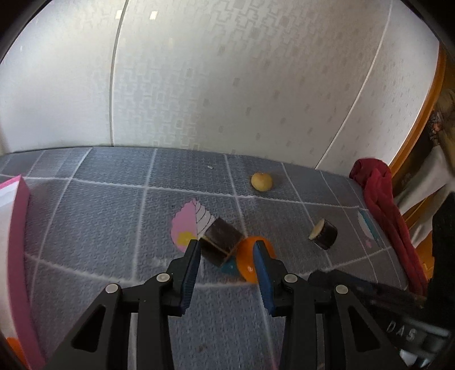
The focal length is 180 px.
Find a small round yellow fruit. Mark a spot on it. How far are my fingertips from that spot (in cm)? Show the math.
Where the fingertips would meet: pixel (225, 244), depth ≈ 13.1 cm
Small round yellow fruit: pixel (262, 182), depth ≈ 21.9 cm
Forward = object depth − fingertip depth = 21.9 − 13.1 = 8.8 cm
Right of the fingertips ≈ 4.6 cm
Down from the fingertips ≈ -5.5 cm
Total distance = √(forward² + right² + down²) = √(8.8² + 4.6² + (-5.5)²) = 11.4 cm
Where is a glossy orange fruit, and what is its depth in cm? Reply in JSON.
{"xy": [248, 260], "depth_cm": 13.0}
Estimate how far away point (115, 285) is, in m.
0.07
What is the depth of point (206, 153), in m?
0.26
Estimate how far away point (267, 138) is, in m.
0.27
